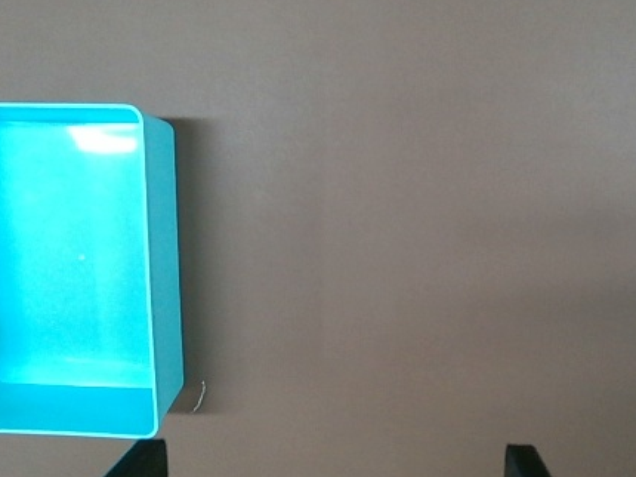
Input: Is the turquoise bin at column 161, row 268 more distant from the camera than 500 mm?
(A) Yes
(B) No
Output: A
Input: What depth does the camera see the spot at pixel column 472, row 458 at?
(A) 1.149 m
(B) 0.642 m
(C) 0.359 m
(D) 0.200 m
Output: B
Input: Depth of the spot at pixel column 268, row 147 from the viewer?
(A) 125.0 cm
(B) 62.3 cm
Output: B
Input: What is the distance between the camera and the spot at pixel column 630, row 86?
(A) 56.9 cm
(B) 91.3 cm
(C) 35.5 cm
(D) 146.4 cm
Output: A
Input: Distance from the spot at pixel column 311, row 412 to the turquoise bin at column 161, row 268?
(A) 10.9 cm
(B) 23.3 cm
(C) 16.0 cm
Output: B
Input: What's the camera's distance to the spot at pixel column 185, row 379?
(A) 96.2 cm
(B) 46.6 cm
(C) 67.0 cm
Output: C
